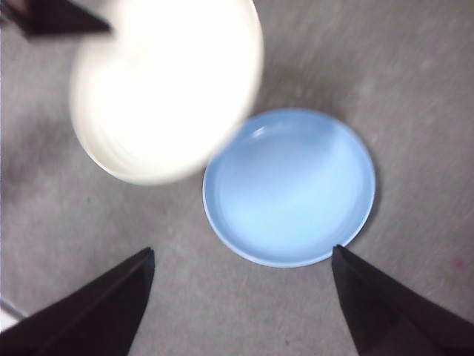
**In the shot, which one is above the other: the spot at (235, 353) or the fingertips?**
the fingertips

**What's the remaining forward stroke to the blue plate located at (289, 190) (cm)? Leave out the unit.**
27.2

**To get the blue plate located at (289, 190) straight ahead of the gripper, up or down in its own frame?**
down

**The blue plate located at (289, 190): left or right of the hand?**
right

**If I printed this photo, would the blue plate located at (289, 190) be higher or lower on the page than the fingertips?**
higher

